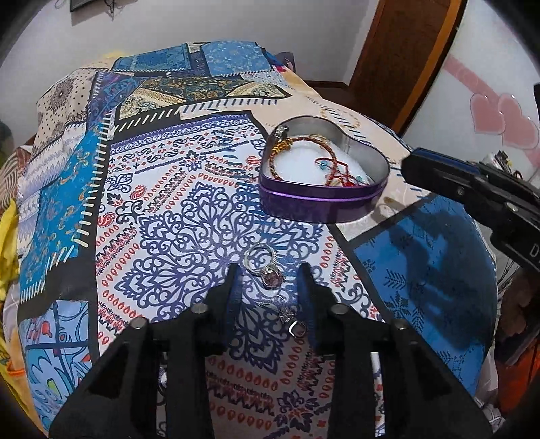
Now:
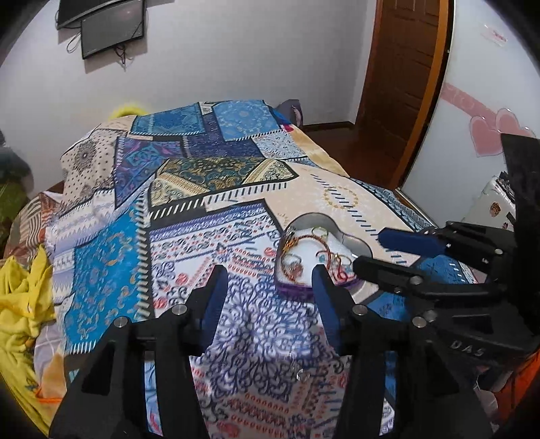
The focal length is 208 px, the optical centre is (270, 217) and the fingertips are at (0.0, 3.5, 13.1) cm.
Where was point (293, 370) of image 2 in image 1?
[283, 320]
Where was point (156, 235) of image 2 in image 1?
[117, 147]
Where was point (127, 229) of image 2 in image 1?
[87, 144]
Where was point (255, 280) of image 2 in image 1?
[232, 190]
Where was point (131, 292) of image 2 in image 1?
[75, 210]
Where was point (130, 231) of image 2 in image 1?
[89, 146]
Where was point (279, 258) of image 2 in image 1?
[266, 161]
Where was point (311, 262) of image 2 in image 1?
[309, 166]
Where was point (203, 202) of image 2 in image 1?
[178, 111]
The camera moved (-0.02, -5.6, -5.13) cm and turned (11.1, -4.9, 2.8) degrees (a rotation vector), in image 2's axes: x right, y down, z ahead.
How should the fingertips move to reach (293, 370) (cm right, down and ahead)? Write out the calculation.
Match in image 1: (283, 320)
Lens distortion: too large to triangulate
Depth by eye ~ 14.7 cm
Right of the camera ~ 2.0 cm
Down from the camera ~ 13.5 cm
Offset = (right, down, depth) - fingertips = (2.0, 13.5, 14.7) - (0.0, 3.5, 13.1) = (2.0, 10.0, 1.6) cm
If I closed now, would that point be between the fingertips? no
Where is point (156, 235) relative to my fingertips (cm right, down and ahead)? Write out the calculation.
Match in image 1: (117, 147)
Lens distortion: too large to triangulate
Depth by eye ~ 24.5 cm
Right of the camera ~ -15.1 cm
Down from the camera ~ 2.3 cm
Offset = (right, down, depth) - fingertips = (-15.1, 2.3, 24.5) - (0.0, 3.5, 13.1) = (-15.1, -1.2, 11.4) cm
If I closed now, would that point be between the fingertips? no
